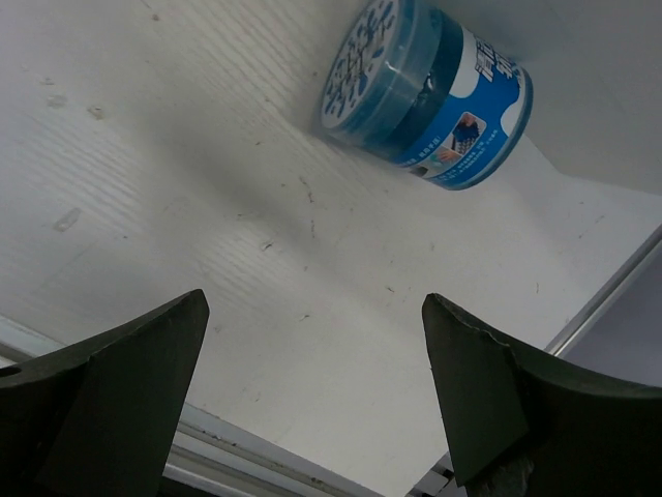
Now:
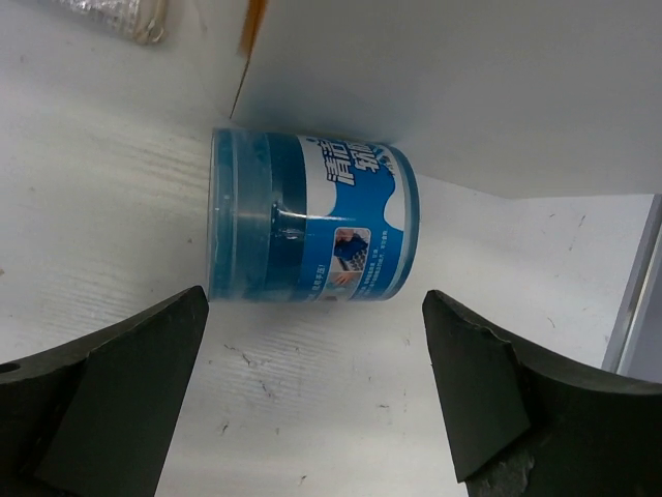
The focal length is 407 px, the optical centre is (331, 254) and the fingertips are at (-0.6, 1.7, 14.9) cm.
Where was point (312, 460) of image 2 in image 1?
[319, 304]
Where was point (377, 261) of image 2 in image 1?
[477, 152]
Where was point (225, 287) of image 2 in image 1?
[359, 124]
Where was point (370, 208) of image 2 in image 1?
[495, 106]
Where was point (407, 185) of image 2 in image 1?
[525, 101]
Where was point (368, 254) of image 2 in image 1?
[475, 143]
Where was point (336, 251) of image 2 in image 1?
[455, 130]
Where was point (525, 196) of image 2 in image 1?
[575, 173]
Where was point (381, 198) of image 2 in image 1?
[505, 102]
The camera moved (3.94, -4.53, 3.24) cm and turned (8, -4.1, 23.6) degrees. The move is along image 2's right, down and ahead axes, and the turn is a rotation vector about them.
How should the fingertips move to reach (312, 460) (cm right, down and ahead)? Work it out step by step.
Same point in image 1: (319, 304)
Lens distortion: small
With the camera's turn undone = (319, 304) rotated by (-8, 4.1, -23.6) degrees = (381, 356)
Disparity in y = 356 - 460 = -104 px
Pixels from centre = 356 - 254 = 102 px
Depth = (focal length * move down - pixels from centre * move ahead) / disparity = (407 * (-4.53) - 102 * 3.24) / (-104) = (-1843.71 - 330.48) / (-104) = -2174.19 / (-104) = 20.9 cm
Right of the camera = (x - centre x) * depth / focal length = (312 - 331) * 20.9 / 407 = -1.0 cm
Down from the camera = (y - centre y) * depth / focal length = (460 - 254) * 20.9 / 407 = 10.6 cm
Offset = (right, down, depth) - fingertips = (-1.0, 10.6, 20.9) - (-0.6, 1.7, 14.9) = (-0.4, 8.9, 6.0) cm
If I closed now, would that point be between the fingertips? no
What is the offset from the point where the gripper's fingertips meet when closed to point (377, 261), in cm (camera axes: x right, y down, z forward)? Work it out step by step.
Same point in image 1: (477, 152)
Lens distortion: small
With the camera's turn undone = (477, 152) rotated by (-8, 4.1, -23.6) degrees = (463, 153)
Disparity in y = 153 - 261 = -108 px
Pixels from centre = 153 - 254 = -101 px
Depth = (focal length * move down - pixels from centre * move ahead) / disparity = (407 * (-4.53) - (-101) * 3.24) / (-108) = (-1843.71 - (-327.24)) / (-108) = -1516.47 / (-108) = 14.0 cm
Right of the camera = (x - centre x) * depth / focal length = (377 - 331) * 14.0 / 407 = 1.6 cm
Down from the camera = (y - centre y) * depth / focal length = (261 - 254) * 14.0 / 407 = 0.2 cm
Offset = (right, down, depth) - fingertips = (1.6, 0.2, 14.0) - (-0.6, 1.7, 14.9) = (2.2, -1.5, -0.9) cm
If I closed now, would that point be between the fingertips? maybe
